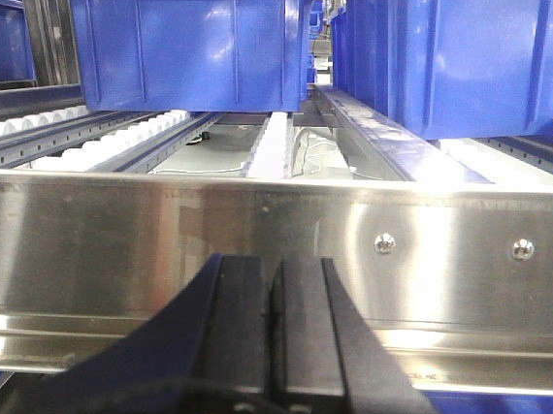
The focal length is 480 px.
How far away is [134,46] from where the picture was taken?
67.6 centimetres

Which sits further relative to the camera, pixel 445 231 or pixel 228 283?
pixel 445 231

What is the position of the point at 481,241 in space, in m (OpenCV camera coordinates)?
(0.088, 0.015, 0.210)

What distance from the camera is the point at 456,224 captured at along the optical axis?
208 millimetres

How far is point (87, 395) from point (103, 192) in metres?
0.155

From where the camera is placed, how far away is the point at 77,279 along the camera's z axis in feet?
0.717

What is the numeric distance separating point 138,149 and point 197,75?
243 millimetres

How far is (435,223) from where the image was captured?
8.19 inches

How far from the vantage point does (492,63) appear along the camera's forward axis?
44.5 centimetres

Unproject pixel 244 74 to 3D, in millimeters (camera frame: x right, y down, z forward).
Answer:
(-46, -194, 689)

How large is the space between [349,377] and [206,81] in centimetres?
66.7

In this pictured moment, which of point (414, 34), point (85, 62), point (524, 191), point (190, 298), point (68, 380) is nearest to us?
point (68, 380)

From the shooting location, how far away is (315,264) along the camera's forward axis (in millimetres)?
108

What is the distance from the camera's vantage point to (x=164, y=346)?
0.252 ft

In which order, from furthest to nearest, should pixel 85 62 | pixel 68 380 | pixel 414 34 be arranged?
pixel 85 62
pixel 414 34
pixel 68 380

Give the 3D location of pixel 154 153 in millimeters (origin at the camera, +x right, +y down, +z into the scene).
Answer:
(-139, -61, 541)

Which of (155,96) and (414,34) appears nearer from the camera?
(414,34)

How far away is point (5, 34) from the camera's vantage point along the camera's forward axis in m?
0.949

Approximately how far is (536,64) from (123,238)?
0.411m

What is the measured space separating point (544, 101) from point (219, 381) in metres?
0.481

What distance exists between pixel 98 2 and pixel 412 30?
440 millimetres

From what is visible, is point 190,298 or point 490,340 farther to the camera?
point 490,340

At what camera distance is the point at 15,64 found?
0.991 m
